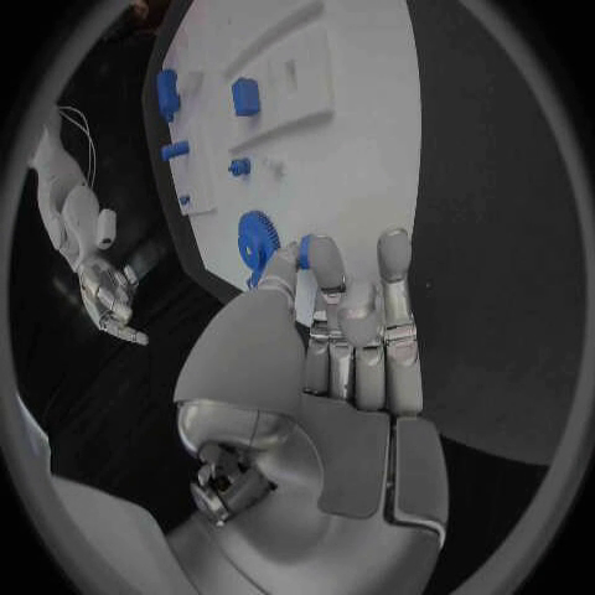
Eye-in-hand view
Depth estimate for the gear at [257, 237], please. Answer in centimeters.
Approx. 15 cm.
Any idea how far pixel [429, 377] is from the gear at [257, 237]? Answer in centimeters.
Approx. 20 cm.
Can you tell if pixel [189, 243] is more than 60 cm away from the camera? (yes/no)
No.
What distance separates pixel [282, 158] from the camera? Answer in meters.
Approx. 0.12 m.
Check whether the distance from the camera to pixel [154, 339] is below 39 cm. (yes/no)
No.
